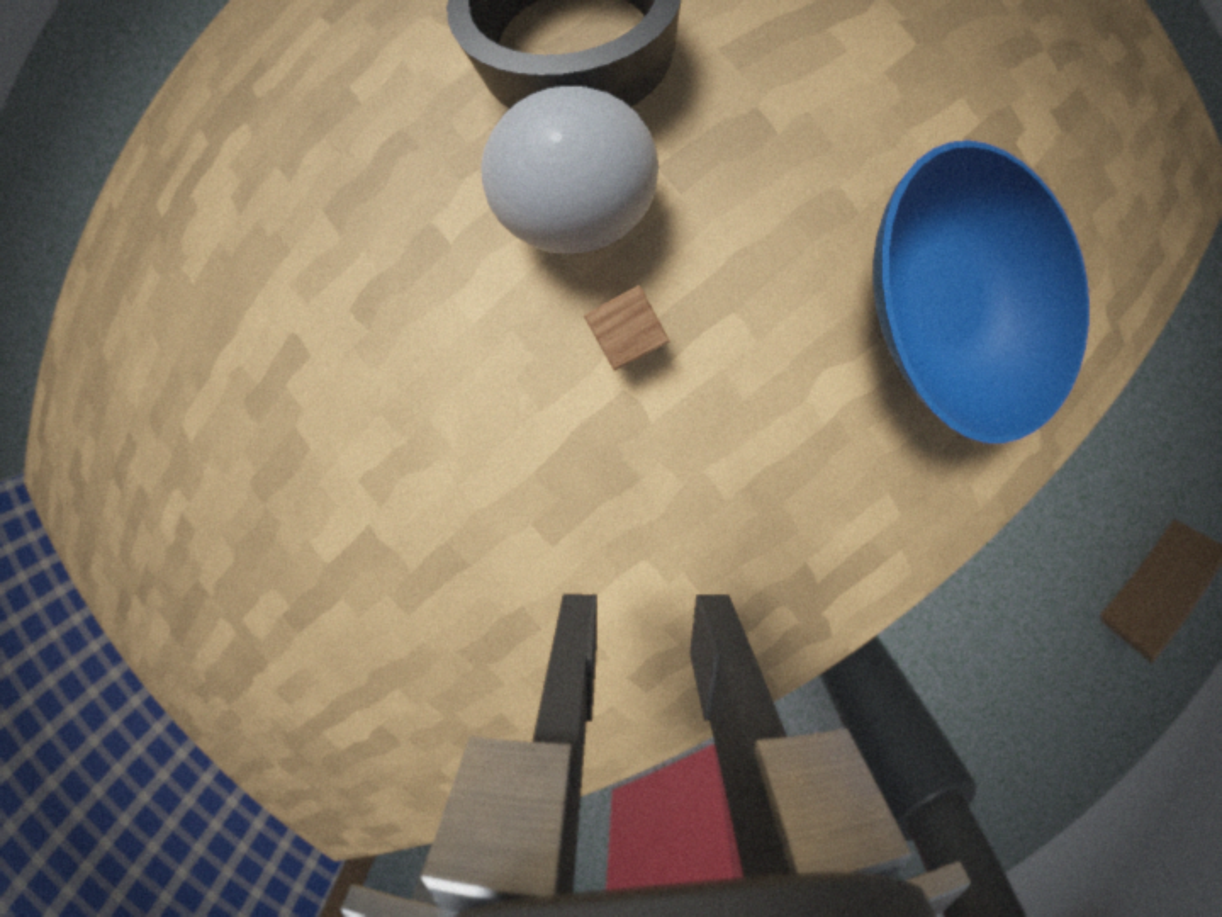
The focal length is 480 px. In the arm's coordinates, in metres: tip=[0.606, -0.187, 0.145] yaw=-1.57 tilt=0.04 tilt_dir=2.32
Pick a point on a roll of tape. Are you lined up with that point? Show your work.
Roll of tape: at (596, 68)
Where the gripper would land: (641, 514)
Offset right in the image ≈ -0.021 m
Offset up in the image ≈ 0.187 m
Image right, in the arm's axes = (cos(yaw), sin(yaw)) = (cos(-1.57), sin(-1.57)) = (0.001, -1.000)
Image up, in the arm's axes = (-sin(yaw), cos(yaw)) = (1.000, 0.001)
Move = offset right × image right + offset up × image up = -0.021 × (0.001, -1.000) + 0.187 × (1.000, 0.001) = (0.187, 0.021) m
New position = tip + move = (0.606, -0.187) + (0.187, 0.021) = (0.793, -0.166) m
Length of the move = √(0.187² + 0.021²) = 0.188 m
Lined up (within 0.02 m)? 0.188 ≥ 0.02, so no
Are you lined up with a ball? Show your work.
Ball: at (569, 170)
Where the gripper would land: (641, 514)
Offset right in the image ≈ -0.027 m
Offset up in the image ≈ 0.137 m
Image right, in the arm's axes = (cos(yaw), sin(yaw)) = (cos(-1.57), sin(-1.57)) = (0.001, -1.000)
Image up, in the arm's axes = (-sin(yaw), cos(yaw)) = (1.000, 0.001)
Move = offset right × image right + offset up × image up = -0.027 × (0.001, -1.000) + 0.137 × (1.000, 0.001) = (0.137, 0.027) m
New position = tip + move = (0.606, -0.187) + (0.137, 0.027) = (0.743, -0.160) m
Length of the move = √(0.137² + 0.027²) = 0.140 m
Lined up (within 0.02 m)? 0.140 ≥ 0.02, so no
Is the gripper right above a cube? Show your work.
Cube: at (627, 328)
Where the gripper would land: (641, 514)
Offset right in the image ≈ -0.008 m
Offset up in the image ≈ 0.086 m
Image right, in the arm's axes = (cos(yaw), sin(yaw)) = (cos(-1.57), sin(-1.57)) = (0.001, -1.000)
Image up, in the arm's axes = (-sin(yaw), cos(yaw)) = (1.000, 0.001)
Move = offset right × image right + offset up × image up = -0.008 × (0.001, -1.000) + 0.086 × (1.000, 0.001) = (0.086, 0.008) m
New position = tip + move = (0.606, -0.187) + (0.086, 0.008) = (0.692, -0.179) m
Length of the move = √(0.086² + 0.008²) = 0.086 m
Lined up (within 0.02 m)? 0.086 ≥ 0.02, so no
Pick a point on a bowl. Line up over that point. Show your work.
Bowl: at (981, 291)
Where the gripper would land: (641, 514)
Offset right in the image ≈ 0.175 m
Offset up in the image ≈ 0.123 m
Image right, in the arm's axes = (cos(yaw), sin(yaw)) = (cos(-1.57), sin(-1.57)) = (0.001, -1.000)
Image up, in the arm's axes = (-sin(yaw), cos(yaw)) = (1.000, 0.001)
Move = offset right × image right + offset up × image up = 0.175 × (0.001, -1.000) + 0.123 × (1.000, 0.001) = (0.123, -0.175) m
New position = tip + move = (0.606, -0.187) + (0.123, -0.175) = (0.729, -0.362) m
Length of the move = √(0.123² + (-0.175)²) = 0.214 m
Lined up before the move (within 0.02 m)? 0.214 ≥ 0.02, so no
